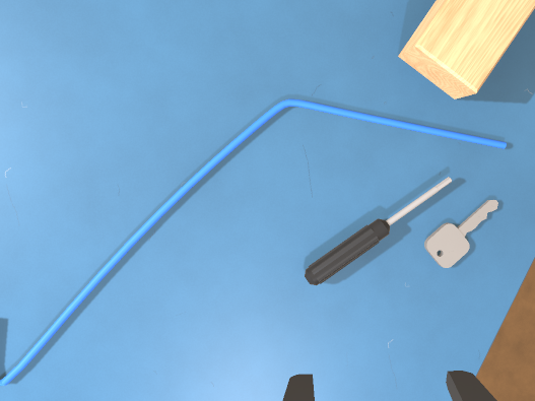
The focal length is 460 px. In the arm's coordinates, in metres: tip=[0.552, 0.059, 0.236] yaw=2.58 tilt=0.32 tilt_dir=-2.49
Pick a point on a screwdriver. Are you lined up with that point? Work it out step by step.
Screwdriver: pixel (360, 242)
Where the gripper would land: (298, 255)
Error right in the image ≈ 0.035 m
Error up in the image ≈ 0.008 m
Image right, in the arm's axes = (cos(yaw), sin(yaw)) = (cos(2.58), sin(2.58)) = (-0.846, 0.533)
Image up, in the arm's axes = (-sin(yaw), cos(yaw)) = (-0.533, -0.846)
Move = error right × image right + error up × image up = 0.035 × (-0.846, 0.533) + 0.008 × (-0.533, -0.846) = (-0.034, 0.012) m
New position = tip + move = (0.552, 0.059) + (-0.034, 0.012) = (0.518, 0.071) m
Distance to move = √((-0.034)² + 0.012²) = 0.036 m
Lined up (within 0.02 m)? 0.036 ≥ 0.02, so no
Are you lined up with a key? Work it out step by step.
Key: pixel (455, 237)
Where the gripper would land: (298, 255)
Error right in the image ≈ 0.095 m
Error up in the image ≈ 0.007 m
Image right, in the arm's axes = (cos(yaw), sin(yaw)) = (cos(2.58), sin(2.58)) = (-0.846, 0.533)
Image up, in the arm's axes = (-sin(yaw), cos(yaw)) = (-0.533, -0.846)
Move = error right × image right + error up × image up = 0.095 × (-0.846, 0.533) + 0.007 × (-0.533, -0.846) = (-0.084, 0.045) m
New position = tip + move = (0.552, 0.059) + (-0.084, 0.045) = (0.468, 0.104) m
Distance to move = √((-0.084)² + 0.045²) = 0.095 m
Lined up (within 0.02 m)? 0.095 ≥ 0.02, so no
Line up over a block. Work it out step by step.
Block: pixel (476, 18)
Where the gripper would land: (298, 255)
Error right in the image ≈ 0.094 m
Error up in the image ≈ 0.127 m
Image right, in the arm's axes = (cos(yaw), sin(yaw)) = (cos(2.58), sin(2.58)) = (-0.846, 0.533)
Image up, in the arm's axes = (-sin(yaw), cos(yaw)) = (-0.533, -0.846)
Move = error right × image right + error up × image up = 0.094 × (-0.846, 0.533) + 0.127 × (-0.533, -0.846) = (-0.147, -0.057) m
New position = tip + move = (0.552, 0.059) + (-0.147, -0.057) = (0.405, 0.002) m
Distance to move = √((-0.147)² + (-0.057)²) = 0.158 m
Already lined up (within 0.02 m)? 0.158 ≥ 0.02, so no
